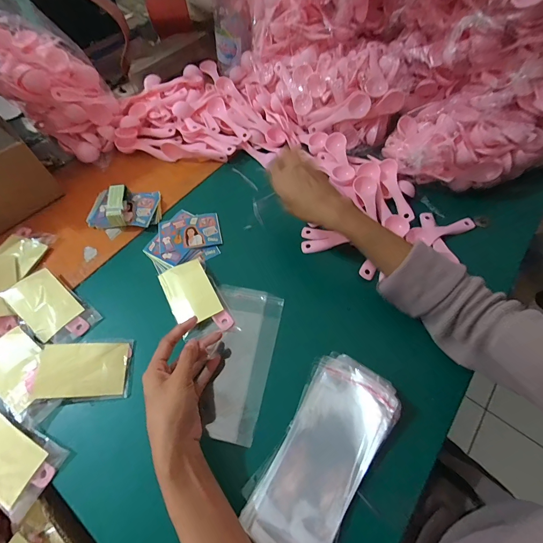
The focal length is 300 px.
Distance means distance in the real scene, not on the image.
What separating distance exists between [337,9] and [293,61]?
0.10 meters

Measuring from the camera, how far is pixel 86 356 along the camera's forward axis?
1.189ft

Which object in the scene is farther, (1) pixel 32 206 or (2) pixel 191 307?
(1) pixel 32 206

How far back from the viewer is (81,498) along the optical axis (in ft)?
1.01

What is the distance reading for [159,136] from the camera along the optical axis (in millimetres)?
556

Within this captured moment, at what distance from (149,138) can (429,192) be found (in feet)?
1.62

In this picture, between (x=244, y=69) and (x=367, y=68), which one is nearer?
(x=367, y=68)

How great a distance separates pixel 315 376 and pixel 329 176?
30.6cm

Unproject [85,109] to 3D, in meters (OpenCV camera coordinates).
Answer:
(-0.307, -0.267, 0.496)

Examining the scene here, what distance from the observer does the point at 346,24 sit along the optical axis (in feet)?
1.73

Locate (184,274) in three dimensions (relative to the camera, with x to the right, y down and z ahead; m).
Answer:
(-0.120, 0.005, 0.417)

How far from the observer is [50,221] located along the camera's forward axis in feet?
1.54

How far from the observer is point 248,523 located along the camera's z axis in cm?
28.5

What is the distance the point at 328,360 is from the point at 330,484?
0.392ft

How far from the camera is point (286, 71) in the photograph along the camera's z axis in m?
0.55

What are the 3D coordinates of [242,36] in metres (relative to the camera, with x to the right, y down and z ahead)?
(-0.059, -0.478, 0.614)

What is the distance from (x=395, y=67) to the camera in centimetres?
48.9

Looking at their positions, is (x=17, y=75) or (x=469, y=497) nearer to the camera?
(x=469, y=497)

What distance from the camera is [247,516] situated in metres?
0.29

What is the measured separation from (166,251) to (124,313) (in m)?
0.10

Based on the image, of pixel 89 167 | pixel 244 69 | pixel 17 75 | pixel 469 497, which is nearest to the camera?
pixel 469 497

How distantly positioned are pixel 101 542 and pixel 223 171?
50.3 centimetres

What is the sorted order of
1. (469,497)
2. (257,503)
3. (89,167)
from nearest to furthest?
(257,503)
(469,497)
(89,167)
